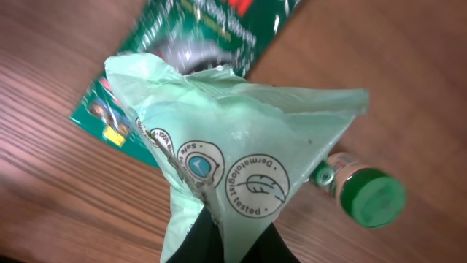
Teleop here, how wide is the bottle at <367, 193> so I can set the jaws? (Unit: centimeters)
about 5.9 cm
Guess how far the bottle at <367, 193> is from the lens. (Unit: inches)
about 10.1 in
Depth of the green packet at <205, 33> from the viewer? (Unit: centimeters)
about 25.7 cm
